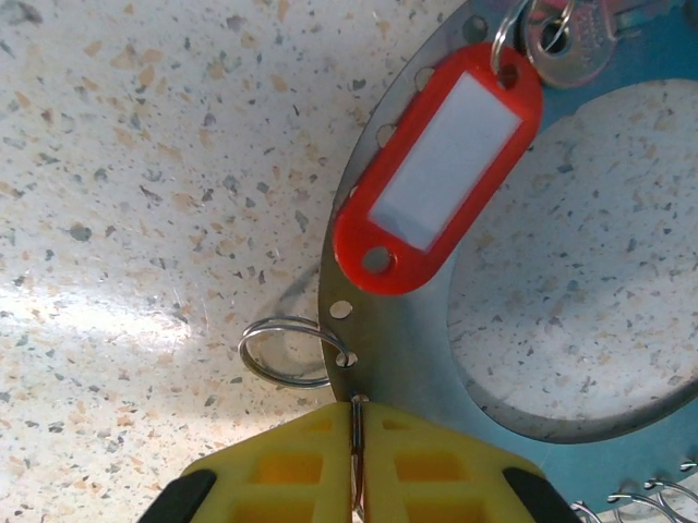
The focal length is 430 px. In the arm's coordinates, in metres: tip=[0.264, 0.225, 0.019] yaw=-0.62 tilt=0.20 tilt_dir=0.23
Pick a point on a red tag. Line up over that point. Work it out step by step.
Red tag: at (436, 174)
Spot straight below the gripper: (351, 400)
Offset right in the picture: about 0.015 m
Offset up in the picture: about 0.053 m
Picture right, in the arm's axes = (cos(yaw), sin(yaw)) = (cos(-0.62), sin(-0.62)) = (0.814, -0.581)
Picture up, in the arm's axes = (-sin(yaw), cos(yaw)) = (0.581, 0.814)
Move = offset right * picture right + offset up * picture up = 0.015 * (0.814, -0.581) + 0.053 * (0.581, 0.814) = (0.043, 0.034) m
Goal = tip + move = (0.264, 0.225) + (0.043, 0.034) = (0.307, 0.259) m
Distance to move = sqrt(0.043^2 + 0.034^2) = 0.055 m
Lined up already (within 0.02 m)? 0.055 >= 0.02, so no
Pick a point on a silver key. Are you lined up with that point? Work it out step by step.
Silver key: at (568, 52)
Spot straight below the gripper: (351, 400)
Offset right in the picture: about 0.040 m
Offset up in the picture: about 0.074 m
Picture right, in the arm's axes = (cos(yaw), sin(yaw)) = (cos(-0.62), sin(-0.62)) = (0.814, -0.581)
Picture up, in the arm's axes = (-sin(yaw), cos(yaw)) = (0.581, 0.814)
Move = offset right * picture right + offset up * picture up = 0.040 * (0.814, -0.581) + 0.074 * (0.581, 0.814) = (0.076, 0.037) m
Goal = tip + move = (0.264, 0.225) + (0.076, 0.037) = (0.340, 0.262) m
Distance to move = sqrt(0.076^2 + 0.037^2) = 0.085 m
Lined up (within 0.02 m)? 0.085 >= 0.02, so no
